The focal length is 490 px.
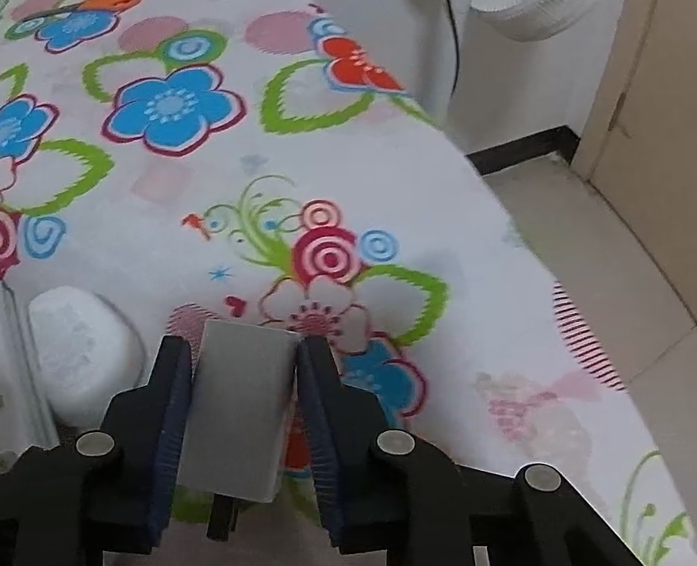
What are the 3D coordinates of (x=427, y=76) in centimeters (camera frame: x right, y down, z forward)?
(15.8, -37.2, 83.9)

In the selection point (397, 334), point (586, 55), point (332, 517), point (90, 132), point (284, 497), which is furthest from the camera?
point (586, 55)

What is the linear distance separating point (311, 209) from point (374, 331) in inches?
2.46

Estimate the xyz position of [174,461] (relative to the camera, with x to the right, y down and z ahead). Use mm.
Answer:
(-33, 36, 88)

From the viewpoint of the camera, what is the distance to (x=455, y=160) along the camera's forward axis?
0.225 m

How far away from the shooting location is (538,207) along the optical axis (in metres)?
1.181

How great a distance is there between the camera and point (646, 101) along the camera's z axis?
3.040 ft

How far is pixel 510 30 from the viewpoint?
547 mm

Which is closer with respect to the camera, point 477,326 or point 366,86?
point 477,326

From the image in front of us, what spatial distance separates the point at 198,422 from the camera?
111mm

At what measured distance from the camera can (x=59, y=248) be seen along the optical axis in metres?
0.187

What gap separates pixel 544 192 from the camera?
3.962ft

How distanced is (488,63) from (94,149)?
35.00 inches

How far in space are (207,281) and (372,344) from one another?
0.222 ft

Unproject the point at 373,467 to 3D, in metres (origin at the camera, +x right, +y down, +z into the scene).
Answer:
(0.005, 0.032, 0.080)

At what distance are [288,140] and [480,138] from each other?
0.973 m

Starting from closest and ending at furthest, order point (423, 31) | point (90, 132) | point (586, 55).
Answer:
point (90, 132) < point (423, 31) < point (586, 55)

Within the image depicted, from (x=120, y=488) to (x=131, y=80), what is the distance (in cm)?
26.5

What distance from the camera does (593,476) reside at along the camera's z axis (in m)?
0.147

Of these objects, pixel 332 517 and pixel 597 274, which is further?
pixel 597 274

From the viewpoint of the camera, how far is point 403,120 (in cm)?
23.9

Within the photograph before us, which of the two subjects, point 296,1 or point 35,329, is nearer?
point 35,329

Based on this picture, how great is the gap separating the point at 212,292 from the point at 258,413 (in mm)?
80
